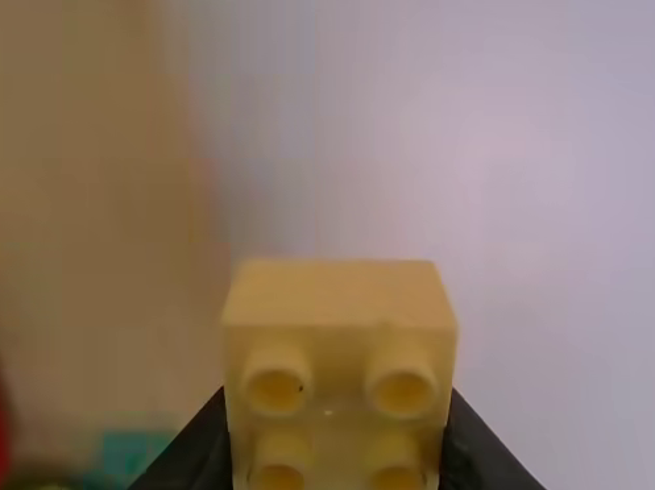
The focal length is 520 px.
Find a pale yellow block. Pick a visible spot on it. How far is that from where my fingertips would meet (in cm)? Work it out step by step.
Where the fingertips would meet: at (328, 412), depth ≈ 9.5 cm
Pale yellow block: at (339, 347), depth ≈ 7.4 cm
Ahead = object depth - fingertip depth = 7.4 - 9.5 = -2.1 cm
Right of the fingertips ≈ 0.1 cm
Down from the fingertips ≈ -1.7 cm
Total distance = √(ahead² + right² + down²) = √((-2.1)² + 0.1² + (-1.7)²) = 2.7 cm
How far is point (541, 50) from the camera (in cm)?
13.6
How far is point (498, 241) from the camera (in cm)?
15.1
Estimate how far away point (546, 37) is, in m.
0.14
